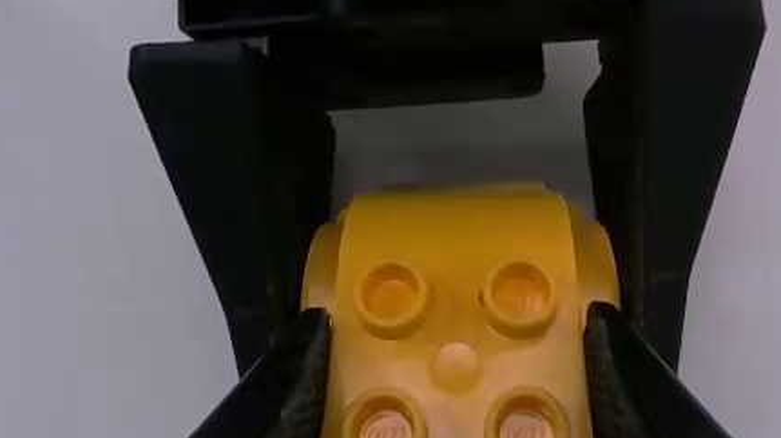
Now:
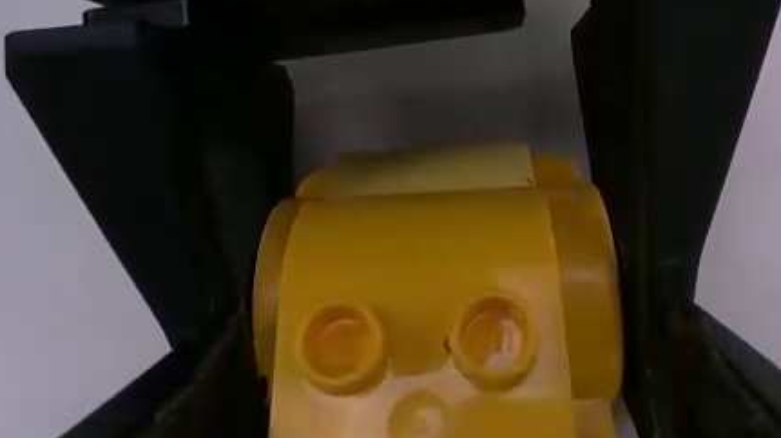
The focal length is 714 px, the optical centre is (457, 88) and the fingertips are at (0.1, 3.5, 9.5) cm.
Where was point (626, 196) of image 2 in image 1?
[626, 233]
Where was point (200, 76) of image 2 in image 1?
[273, 98]
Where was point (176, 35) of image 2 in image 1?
[264, 62]
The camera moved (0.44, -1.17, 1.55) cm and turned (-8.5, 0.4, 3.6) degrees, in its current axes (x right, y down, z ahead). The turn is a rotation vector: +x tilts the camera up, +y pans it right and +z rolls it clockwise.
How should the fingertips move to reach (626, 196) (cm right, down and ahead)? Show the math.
Match in image 1: (626, 233)
Lens distortion: small
Without the rotation = (626, 233) rotated by (8.5, -0.4, -3.6) degrees = (623, 115)
Shift in y = 115 − 196 = -81 px
Pixels from centre = 115 − 88 = 27 px
Depth = (focal length × move down − pixels from centre × move ahead) ÷ shift = (714 × (-1.17) − 27 × 1.55) ÷ (-81) = (-835.38 − 41.85) ÷ (-81) = -877.23 ÷ (-81) = 10.8 cm
Right of the camera = (x − centre x) × depth ÷ focal length = (626 − 457) × 10.8 ÷ 714 = 2.6 cm
Down from the camera = (y − centre y) × depth ÷ focal length = (196 − 88) × 10.8 ÷ 714 = 1.6 cm
From the fingertips = (right, down, depth) − fingertips = (2.6, 1.6, 10.8) − (0.1, 3.5, 9.5) = (2.5, -1.9, 1.3) cm
Would the fingertips close on that exact spot? no
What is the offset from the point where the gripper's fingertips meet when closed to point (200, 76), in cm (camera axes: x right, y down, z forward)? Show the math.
Match in image 1: (273, 98)
Lens distortion: small
Without the rotation = (273, 98) rotated by (8.5, -0.4, -3.6) degrees = (264, 3)
Shift in y = 3 − 76 = -73 px
Pixels from centre = 3 − 88 = -85 px
Depth = (focal length × move down − pixels from centre × move ahead) ÷ shift = (714 × (-1.17) − (-85) × 1.55) ÷ (-73) = (-835.38 − (-131.75)) ÷ (-73) = -703.63 ÷ (-73) = 9.6 cm
Right of the camera = (x − centre x) × depth ÷ focal length = (200 − 457) × 9.6 ÷ 714 = -3.5 cm
Down from the camera = (y − centre y) × depth ÷ focal length = (76 − 88) × 9.6 ÷ 714 = -0.2 cm
From the fingertips = (right, down, depth) − fingertips = (-3.5, -0.2, 9.6) − (0.1, 3.5, 9.5) = (-3.6, -3.7, 0.1) cm
Would the fingertips close on that exact spot? no
